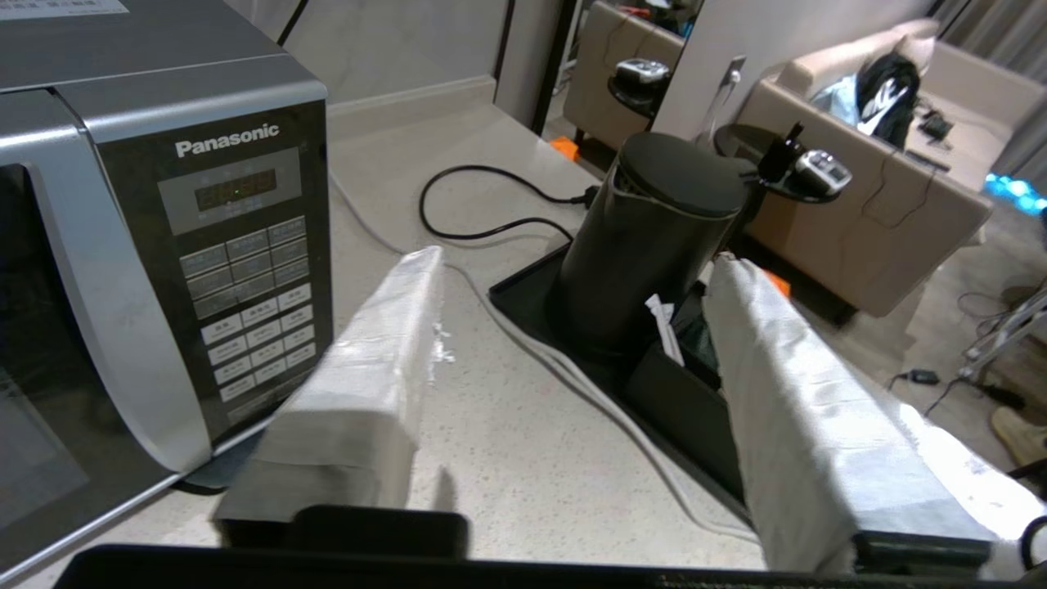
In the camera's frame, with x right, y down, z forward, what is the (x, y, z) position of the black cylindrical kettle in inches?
(4.5, -3.0, 16.4)
